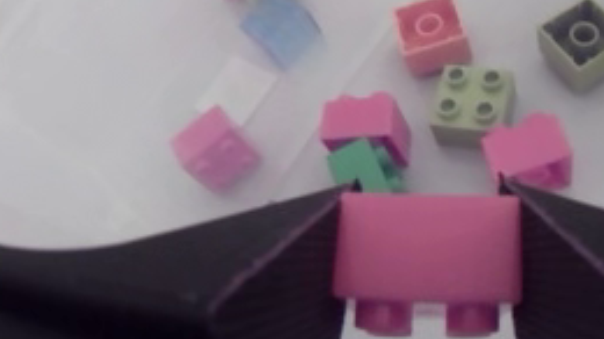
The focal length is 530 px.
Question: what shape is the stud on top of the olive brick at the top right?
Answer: It's round, like a short hollow ring.

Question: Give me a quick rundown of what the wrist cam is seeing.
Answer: Several toy building bricks in pink, green, coral and blue are scattered on a pale surface. Dark gripper fingers come in from both sides at the bottom, with a pink brick between them.

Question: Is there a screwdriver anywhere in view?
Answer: No, there's no screwdriver in view.

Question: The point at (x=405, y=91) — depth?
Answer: 25.3 cm

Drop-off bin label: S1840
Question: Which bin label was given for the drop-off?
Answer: The drop-off bin label is S1840.

